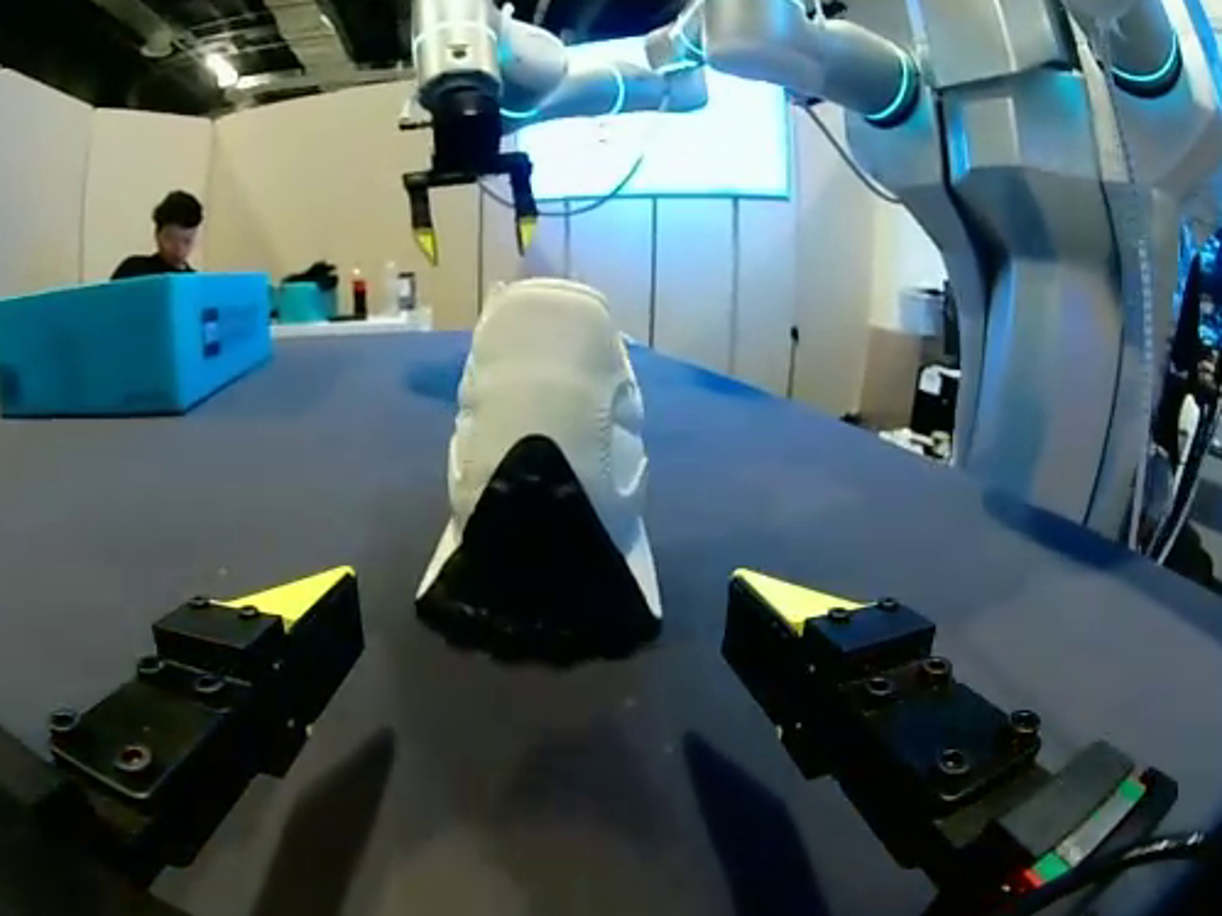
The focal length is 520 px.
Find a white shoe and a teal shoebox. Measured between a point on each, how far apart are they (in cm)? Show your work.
White shoe: pixel (542, 564), depth ≈ 15.5 cm
Teal shoebox: pixel (150, 344), depth ≈ 40.2 cm
Offset in the image plane ≈ 40.1 cm
Depth offset = 40.2 − 15.5 = 24.7 cm
Straight-line distance = √(offset in the image plane² + depth offset²) = √(40.1² + 24.7²) = 47.1 cm
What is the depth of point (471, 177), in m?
0.506
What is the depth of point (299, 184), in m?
2.300
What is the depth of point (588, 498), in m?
0.150
